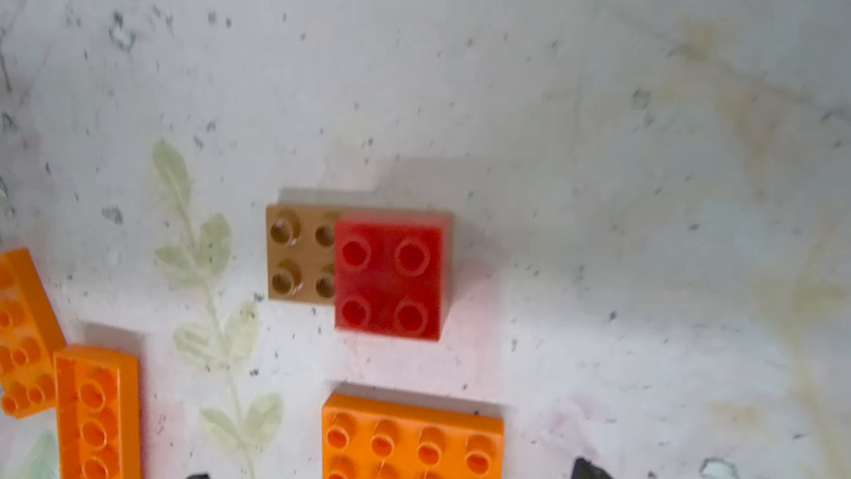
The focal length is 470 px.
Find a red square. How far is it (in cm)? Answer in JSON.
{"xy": [393, 247], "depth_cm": 13.1}
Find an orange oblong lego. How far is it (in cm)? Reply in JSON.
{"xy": [407, 456], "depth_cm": 16.3}
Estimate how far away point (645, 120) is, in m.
0.138
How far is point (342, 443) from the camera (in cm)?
16.5
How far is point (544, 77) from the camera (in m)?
0.142
